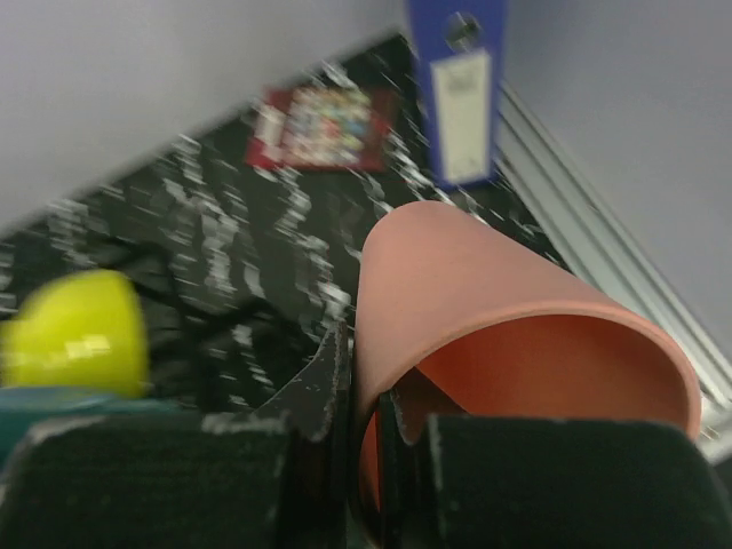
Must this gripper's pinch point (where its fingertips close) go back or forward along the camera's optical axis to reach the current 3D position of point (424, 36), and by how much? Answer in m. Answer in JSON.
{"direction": "forward", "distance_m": 0.207}

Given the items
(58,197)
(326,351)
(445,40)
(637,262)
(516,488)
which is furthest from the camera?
(58,197)

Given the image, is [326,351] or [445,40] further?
[445,40]

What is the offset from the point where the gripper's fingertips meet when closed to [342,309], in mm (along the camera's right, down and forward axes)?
(-32, 17, 390)

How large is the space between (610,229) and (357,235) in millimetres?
299

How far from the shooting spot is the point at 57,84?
1.801 feet

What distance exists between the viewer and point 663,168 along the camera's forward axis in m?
0.431

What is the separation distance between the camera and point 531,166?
22.01 inches

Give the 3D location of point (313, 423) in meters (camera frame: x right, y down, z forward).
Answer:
(-0.009, 0.024, 0.075)

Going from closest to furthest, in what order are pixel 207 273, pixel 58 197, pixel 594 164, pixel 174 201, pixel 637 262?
pixel 637 262 < pixel 594 164 < pixel 207 273 < pixel 174 201 < pixel 58 197

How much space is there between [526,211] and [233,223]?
382mm

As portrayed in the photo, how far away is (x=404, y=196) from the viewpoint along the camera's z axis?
1.889ft

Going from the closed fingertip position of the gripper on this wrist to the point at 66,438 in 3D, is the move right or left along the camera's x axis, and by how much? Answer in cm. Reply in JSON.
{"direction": "left", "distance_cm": 2.1}

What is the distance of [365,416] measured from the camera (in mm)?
94

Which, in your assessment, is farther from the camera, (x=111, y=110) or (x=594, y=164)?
(x=111, y=110)

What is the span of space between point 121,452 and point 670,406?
115 millimetres

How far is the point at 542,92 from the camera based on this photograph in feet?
1.846

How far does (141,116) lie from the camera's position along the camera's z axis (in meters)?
0.633

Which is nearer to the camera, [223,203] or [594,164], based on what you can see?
[594,164]

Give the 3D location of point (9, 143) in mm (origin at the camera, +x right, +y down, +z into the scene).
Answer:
(-479, -180, 588)

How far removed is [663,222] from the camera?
0.470 m

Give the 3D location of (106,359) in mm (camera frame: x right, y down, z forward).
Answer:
(-162, 49, 273)

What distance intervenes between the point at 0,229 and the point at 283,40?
52.8 centimetres

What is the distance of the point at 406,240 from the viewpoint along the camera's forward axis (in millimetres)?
158

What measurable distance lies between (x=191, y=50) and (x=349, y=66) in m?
0.221

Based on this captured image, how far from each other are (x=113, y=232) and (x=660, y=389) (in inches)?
27.84

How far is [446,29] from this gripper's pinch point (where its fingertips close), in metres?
0.303
